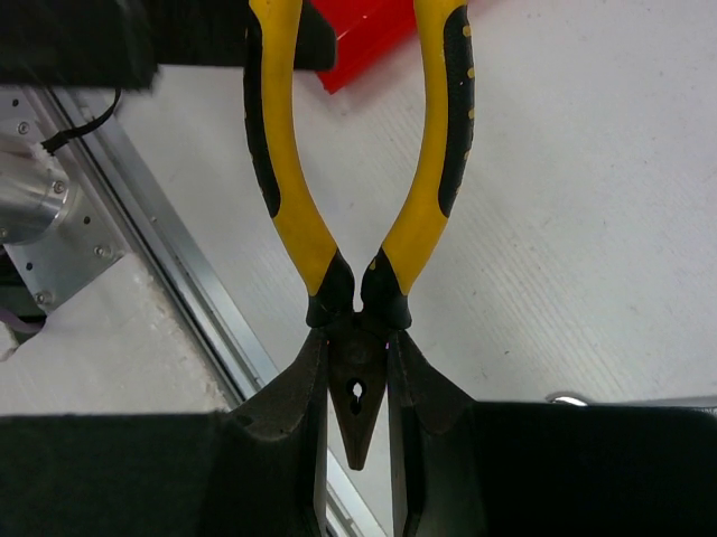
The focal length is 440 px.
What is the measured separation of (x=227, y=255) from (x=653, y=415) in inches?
12.39

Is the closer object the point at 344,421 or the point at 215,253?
the point at 344,421

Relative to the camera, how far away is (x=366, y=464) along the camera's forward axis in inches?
11.79

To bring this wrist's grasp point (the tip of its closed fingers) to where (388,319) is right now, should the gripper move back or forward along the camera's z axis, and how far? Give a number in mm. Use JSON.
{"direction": "back", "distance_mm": 20}

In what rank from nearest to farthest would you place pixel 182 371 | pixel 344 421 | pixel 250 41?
pixel 250 41 → pixel 344 421 → pixel 182 371

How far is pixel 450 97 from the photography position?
107 mm

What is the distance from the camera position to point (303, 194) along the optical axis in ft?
0.388

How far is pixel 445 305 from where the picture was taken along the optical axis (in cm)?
29.7

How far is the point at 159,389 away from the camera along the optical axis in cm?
31.7

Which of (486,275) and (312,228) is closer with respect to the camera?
(312,228)

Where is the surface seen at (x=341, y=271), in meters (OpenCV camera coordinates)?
(-0.007, 0.000, 0.127)

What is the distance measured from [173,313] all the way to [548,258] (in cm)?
26.6

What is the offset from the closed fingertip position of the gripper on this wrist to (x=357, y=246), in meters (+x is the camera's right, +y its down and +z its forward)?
(-0.002, -0.041, 0.160)

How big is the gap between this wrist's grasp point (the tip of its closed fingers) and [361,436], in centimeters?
3.1

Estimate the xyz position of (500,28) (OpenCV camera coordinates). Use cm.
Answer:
(9.5, -17.0, 30.4)

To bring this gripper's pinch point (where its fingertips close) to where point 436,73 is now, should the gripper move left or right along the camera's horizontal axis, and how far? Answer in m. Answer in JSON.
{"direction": "right", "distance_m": 0.019}

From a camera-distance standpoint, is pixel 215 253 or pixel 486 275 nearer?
pixel 486 275

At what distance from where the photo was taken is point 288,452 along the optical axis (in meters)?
0.069

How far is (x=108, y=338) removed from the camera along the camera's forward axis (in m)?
0.326

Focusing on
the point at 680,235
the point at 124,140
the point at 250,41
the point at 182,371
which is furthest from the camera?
the point at 124,140

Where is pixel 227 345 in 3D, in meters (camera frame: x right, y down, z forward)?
(-0.098, 0.053, 0.318)

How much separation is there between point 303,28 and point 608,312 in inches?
9.84

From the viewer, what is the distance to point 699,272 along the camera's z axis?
0.275m

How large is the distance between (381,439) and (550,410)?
0.928 ft

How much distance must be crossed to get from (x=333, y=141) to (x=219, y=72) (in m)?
0.109

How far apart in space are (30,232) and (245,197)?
6.42 inches

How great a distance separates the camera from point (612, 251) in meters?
0.283
